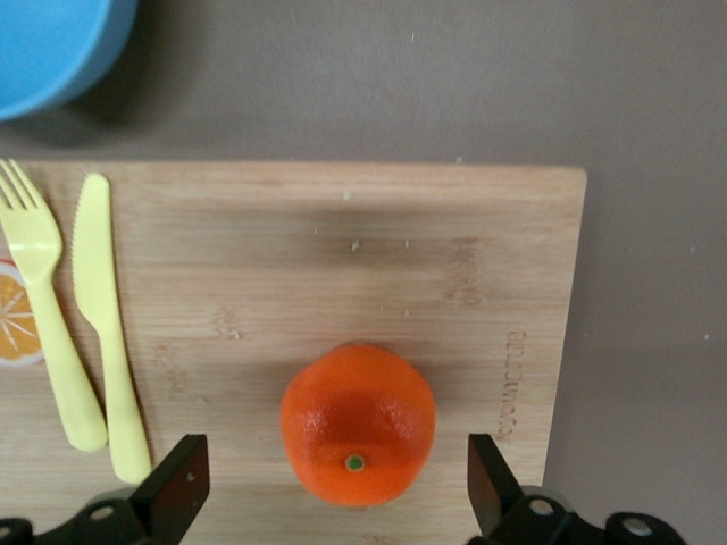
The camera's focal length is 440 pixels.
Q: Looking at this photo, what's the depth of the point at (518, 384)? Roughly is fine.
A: around 241 millimeters
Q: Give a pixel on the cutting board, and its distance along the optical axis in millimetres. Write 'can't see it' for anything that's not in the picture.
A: (340, 274), 224 millimeters
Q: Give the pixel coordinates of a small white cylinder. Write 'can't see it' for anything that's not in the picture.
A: can't see it
